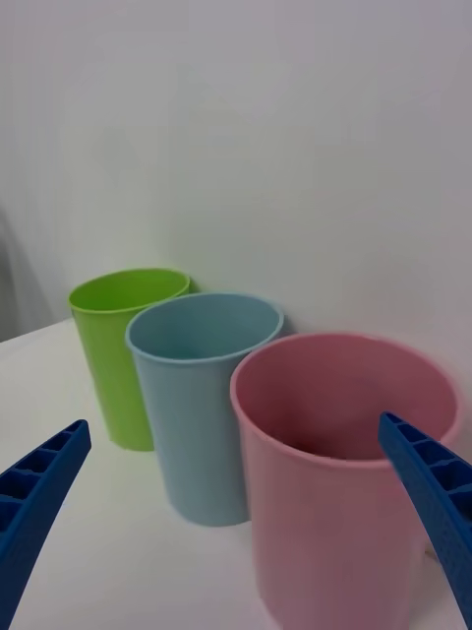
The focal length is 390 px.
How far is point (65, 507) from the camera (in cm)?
47.0
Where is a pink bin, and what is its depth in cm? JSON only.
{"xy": [328, 526], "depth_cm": 25.5}
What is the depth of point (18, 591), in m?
0.09
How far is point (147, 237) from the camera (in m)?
0.60
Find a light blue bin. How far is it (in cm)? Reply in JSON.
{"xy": [202, 443], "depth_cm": 37.9}
